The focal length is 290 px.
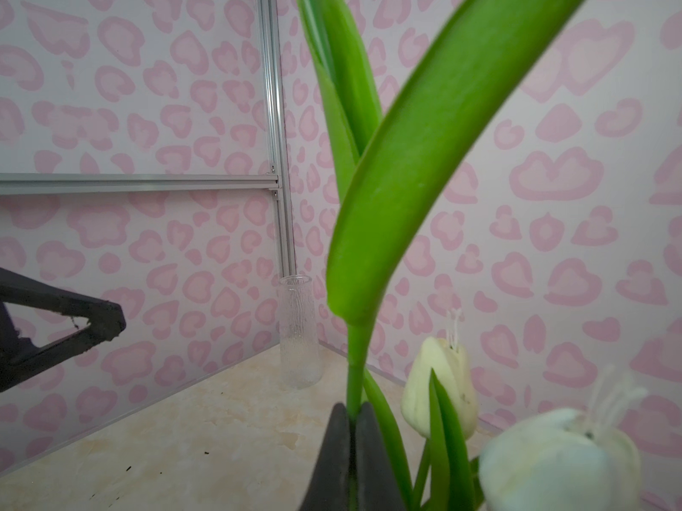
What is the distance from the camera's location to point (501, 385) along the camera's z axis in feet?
1.499

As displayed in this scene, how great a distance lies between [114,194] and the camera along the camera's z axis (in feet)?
1.808

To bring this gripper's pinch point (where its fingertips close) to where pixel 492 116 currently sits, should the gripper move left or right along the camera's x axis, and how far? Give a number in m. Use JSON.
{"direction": "right", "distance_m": 0.028}

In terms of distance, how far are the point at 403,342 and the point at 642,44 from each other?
51.7 cm

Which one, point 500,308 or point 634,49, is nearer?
point 634,49

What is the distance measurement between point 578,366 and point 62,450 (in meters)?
0.780

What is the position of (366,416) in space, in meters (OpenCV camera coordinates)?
(0.008, 0.045, 0.084)

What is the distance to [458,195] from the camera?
46.3 cm

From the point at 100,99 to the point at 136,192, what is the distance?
0.156 metres

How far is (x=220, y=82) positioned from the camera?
65.5 cm

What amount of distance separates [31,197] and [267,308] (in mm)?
496

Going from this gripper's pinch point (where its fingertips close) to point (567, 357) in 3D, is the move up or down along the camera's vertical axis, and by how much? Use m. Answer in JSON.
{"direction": "down", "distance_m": 0.082}

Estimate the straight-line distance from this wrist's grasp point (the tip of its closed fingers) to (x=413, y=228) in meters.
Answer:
0.065

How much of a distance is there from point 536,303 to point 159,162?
0.720 metres

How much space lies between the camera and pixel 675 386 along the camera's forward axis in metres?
0.316

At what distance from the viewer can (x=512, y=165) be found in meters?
0.403

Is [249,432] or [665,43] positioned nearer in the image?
[665,43]

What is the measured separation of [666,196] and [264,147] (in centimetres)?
73.5

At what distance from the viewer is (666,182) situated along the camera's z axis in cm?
30.0

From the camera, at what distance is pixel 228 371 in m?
0.636

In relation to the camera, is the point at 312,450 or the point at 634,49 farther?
the point at 312,450

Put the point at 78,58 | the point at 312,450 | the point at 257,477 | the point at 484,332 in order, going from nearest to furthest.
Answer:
the point at 257,477, the point at 312,450, the point at 484,332, the point at 78,58

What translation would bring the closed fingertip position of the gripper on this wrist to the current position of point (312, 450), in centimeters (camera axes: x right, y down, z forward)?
(-4.4, 22.5, 33.9)

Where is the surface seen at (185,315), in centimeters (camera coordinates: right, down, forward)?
(-35.1, 12.9, 66.2)

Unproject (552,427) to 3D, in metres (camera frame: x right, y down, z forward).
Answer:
(0.063, 0.048, 0.083)

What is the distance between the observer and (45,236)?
19.53 inches

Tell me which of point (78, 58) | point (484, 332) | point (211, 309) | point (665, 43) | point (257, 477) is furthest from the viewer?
point (211, 309)
